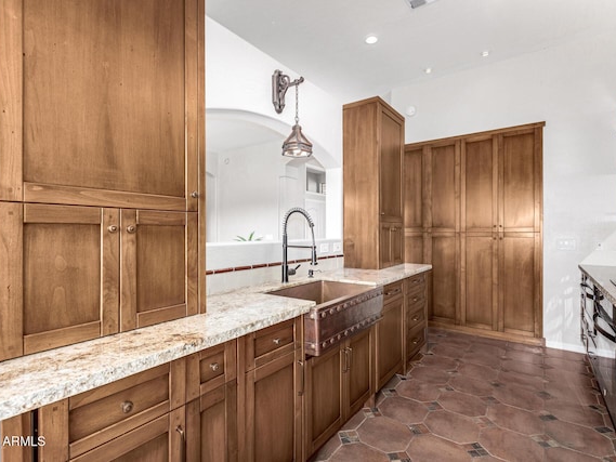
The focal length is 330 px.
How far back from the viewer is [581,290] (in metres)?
3.09

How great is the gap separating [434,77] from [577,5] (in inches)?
59.4

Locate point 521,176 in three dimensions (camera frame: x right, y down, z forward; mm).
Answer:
(2338, -593, 3521)

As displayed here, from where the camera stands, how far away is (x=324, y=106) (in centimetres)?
309

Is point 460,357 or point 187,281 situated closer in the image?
point 187,281

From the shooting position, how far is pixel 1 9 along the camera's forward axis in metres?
0.93

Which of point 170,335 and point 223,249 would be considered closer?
point 170,335

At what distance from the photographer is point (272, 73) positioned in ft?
8.24

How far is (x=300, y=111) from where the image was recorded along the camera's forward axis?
279 cm

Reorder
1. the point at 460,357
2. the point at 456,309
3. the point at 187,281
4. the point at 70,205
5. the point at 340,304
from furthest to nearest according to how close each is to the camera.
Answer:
the point at 456,309 → the point at 460,357 → the point at 340,304 → the point at 187,281 → the point at 70,205

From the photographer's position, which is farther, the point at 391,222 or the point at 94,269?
the point at 391,222

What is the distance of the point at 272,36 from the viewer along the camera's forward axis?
113 inches

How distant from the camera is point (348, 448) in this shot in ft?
6.17

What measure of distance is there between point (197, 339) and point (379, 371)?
168 cm

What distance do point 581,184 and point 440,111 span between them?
172 centimetres

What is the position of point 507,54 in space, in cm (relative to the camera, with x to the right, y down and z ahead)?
(215, -190, 347)

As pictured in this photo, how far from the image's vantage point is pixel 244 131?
5.12 metres

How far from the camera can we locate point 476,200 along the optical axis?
149 inches

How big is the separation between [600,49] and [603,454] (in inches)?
139

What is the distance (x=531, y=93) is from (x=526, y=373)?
2.87 m

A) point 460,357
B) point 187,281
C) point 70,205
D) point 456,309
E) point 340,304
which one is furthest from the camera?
point 456,309

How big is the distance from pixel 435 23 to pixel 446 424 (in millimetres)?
3135

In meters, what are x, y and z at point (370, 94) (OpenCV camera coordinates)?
(0.81, -1.76, 4.19)
